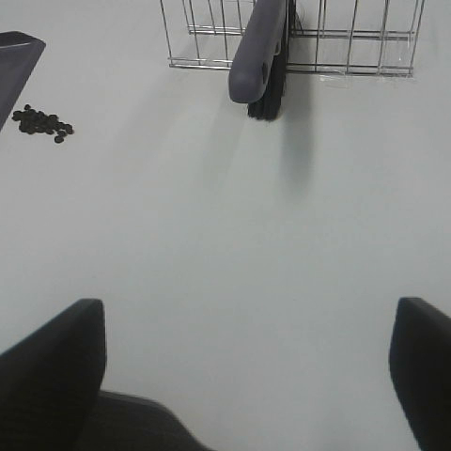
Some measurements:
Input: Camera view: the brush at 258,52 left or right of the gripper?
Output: The answer is right.
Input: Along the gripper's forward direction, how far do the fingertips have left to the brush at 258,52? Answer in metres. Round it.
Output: Approx. 0.28 metres.
